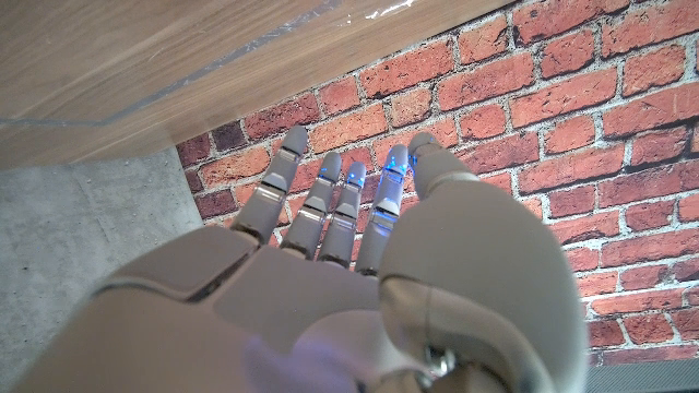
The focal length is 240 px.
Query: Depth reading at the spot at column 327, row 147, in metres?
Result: 0.573 m.
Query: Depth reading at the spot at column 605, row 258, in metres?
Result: 0.547 m.
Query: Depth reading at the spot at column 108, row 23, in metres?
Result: 0.187 m.
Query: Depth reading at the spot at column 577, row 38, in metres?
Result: 0.446 m.
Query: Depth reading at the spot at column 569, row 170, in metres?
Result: 0.506 m.
